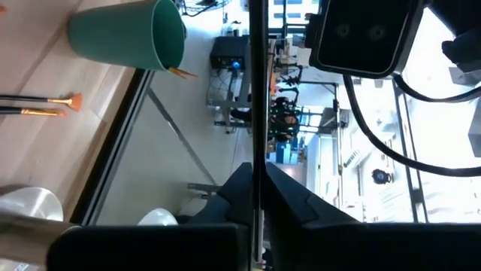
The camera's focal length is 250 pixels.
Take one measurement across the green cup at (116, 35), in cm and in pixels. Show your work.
Physical size ≈ 13.9 cm
Endpoints: (68, 35), (184, 35)
Size in pixels = 184 - 68 = 116 px
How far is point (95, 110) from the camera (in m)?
0.349
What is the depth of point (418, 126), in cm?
273.5
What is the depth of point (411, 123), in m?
2.828
